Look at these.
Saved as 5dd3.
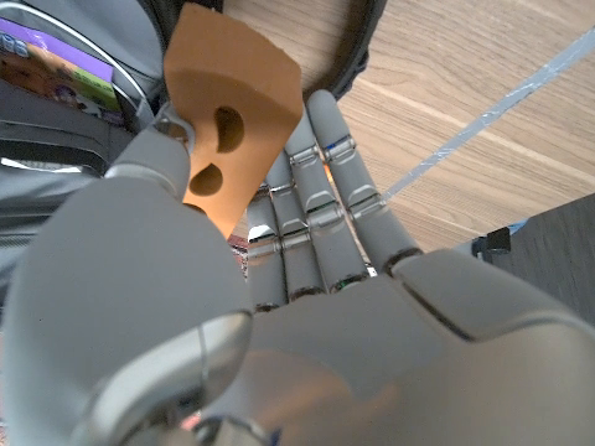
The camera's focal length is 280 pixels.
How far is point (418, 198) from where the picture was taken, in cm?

48.9 centimetres

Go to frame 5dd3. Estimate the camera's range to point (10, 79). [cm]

26.7 centimetres

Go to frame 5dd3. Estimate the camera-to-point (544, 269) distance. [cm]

143.6 centimetres

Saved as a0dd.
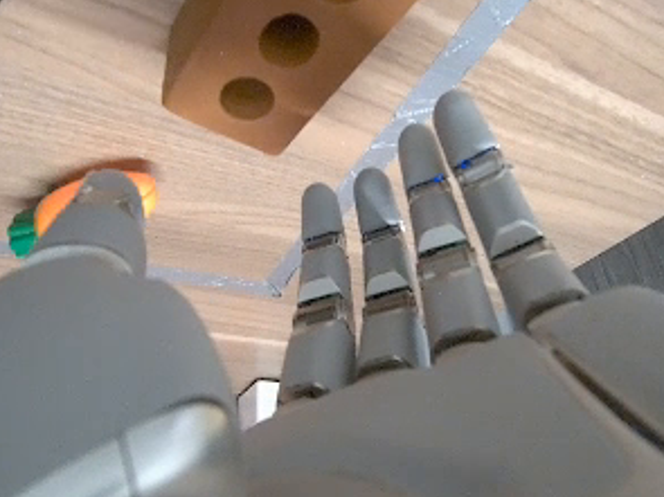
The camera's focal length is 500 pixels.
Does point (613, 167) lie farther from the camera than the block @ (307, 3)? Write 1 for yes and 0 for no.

1

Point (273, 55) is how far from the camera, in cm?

17.4 centimetres

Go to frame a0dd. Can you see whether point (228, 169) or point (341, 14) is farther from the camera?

point (228, 169)

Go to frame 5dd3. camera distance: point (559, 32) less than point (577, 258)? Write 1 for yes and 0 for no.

1

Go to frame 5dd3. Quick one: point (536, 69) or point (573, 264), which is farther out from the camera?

point (573, 264)

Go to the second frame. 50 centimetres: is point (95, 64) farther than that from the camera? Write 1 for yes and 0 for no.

0

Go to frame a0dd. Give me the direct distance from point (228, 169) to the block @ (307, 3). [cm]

13.5 centimetres

